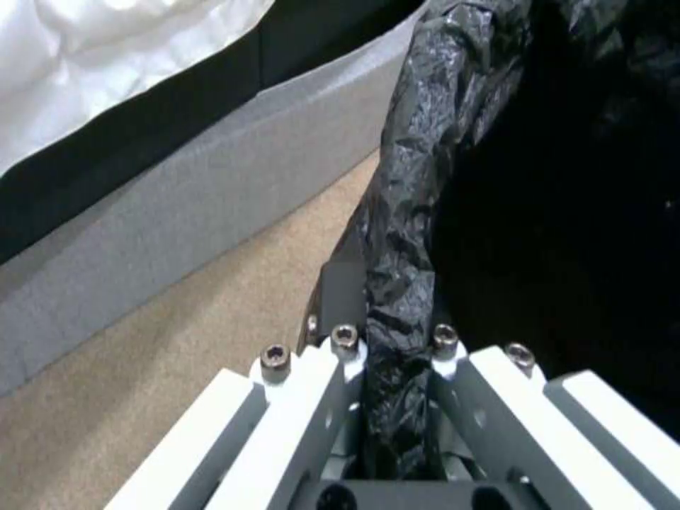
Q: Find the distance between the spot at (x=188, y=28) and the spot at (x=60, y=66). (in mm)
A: roughly 105 millimetres
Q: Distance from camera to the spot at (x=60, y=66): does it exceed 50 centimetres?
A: no
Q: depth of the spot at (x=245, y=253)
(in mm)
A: roughly 597 millimetres
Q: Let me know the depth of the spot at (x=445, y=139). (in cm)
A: roughly 11.6 centimetres
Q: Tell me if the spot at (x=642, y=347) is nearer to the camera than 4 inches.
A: no
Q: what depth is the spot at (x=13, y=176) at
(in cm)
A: roughly 27.6 centimetres
